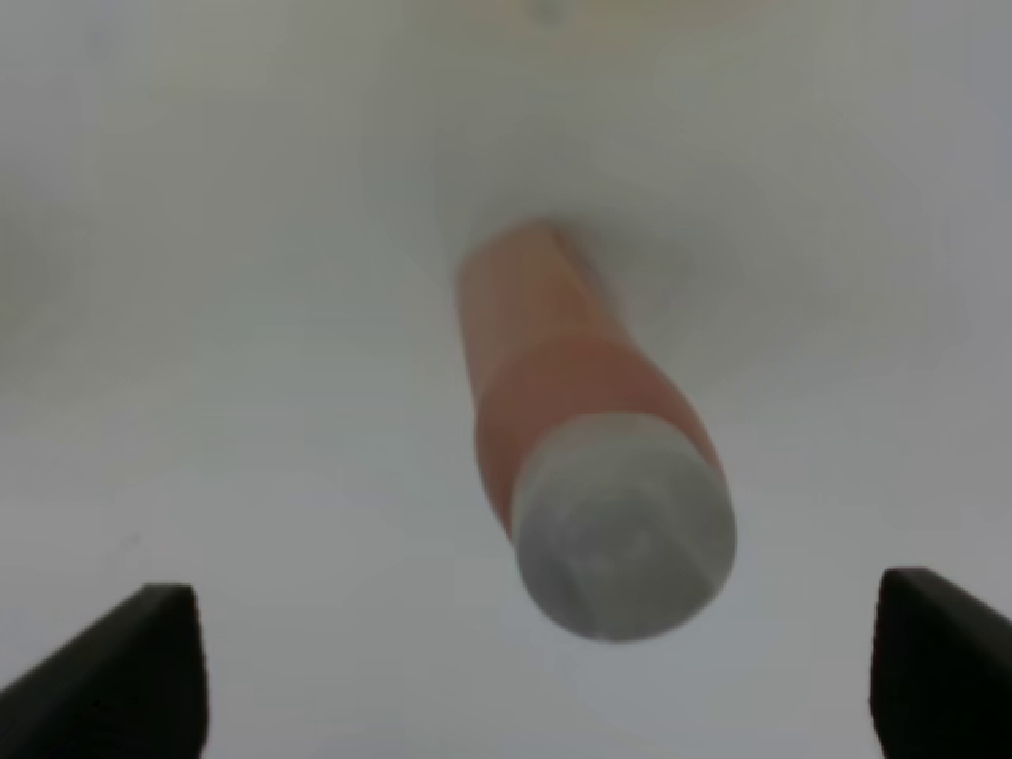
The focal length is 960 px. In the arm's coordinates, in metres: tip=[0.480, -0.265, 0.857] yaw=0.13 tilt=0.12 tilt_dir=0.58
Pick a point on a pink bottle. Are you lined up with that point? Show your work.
Pink bottle: pixel (593, 459)
Going straight down, the gripper lands at: (444, 321)
Gap right in the image ≈ 0.013 m
Gap up in the image ≈ 0.011 m (as if seen from straight overhead; perspective puts the point's pixel below the landing spot)
Image right, in the arm's axes = (cos(yaw), sin(yaw)) = (cos(0.13), sin(0.13)) = (0.992, 0.130)
Image up, in the arm's axes = (-sin(yaw), cos(yaw)) = (-0.130, 0.992)
Move = gap right * image right + gap up * image up = 0.013 * (0.992, 0.130) + 0.011 * (-0.130, 0.992) = (0.011, 0.013) m
Goal = tip + move = (0.480, -0.265) + (0.011, 0.013) = (0.491, -0.252) m
Length of the move = sqrt(0.011^2 + 0.013^2) = 0.017 m
Lined up (within 0.02 m)? 0.017 < 0.02, so yes
